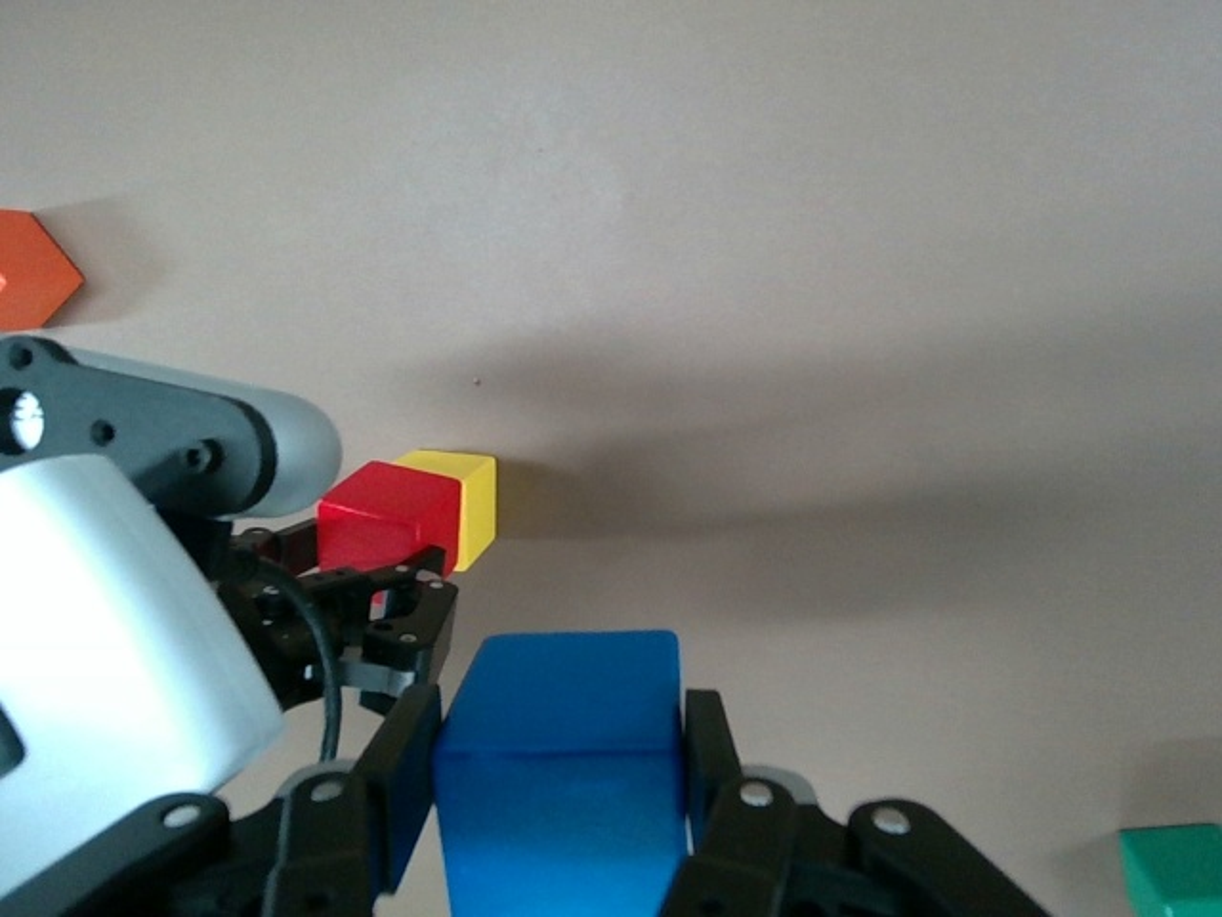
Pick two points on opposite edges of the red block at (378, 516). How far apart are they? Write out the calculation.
Physical span ~ 6.4 cm
Endpoints: (317, 514), (458, 520)
Span in the image = sqrt((458 - 317)**2 + (520 - 514)**2) = 141 px
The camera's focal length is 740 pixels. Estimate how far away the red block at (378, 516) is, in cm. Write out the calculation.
Depth = focal length * physical span / span in the image = 740 * 6.4 / 141 = 33.6 cm
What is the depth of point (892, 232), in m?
0.348
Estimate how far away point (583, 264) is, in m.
0.377
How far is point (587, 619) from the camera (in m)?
0.428
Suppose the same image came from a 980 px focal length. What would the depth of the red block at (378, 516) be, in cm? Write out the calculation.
Depth = focal length * physical span / span in the image = 980 * 6.4 / 141 = 44.5 cm
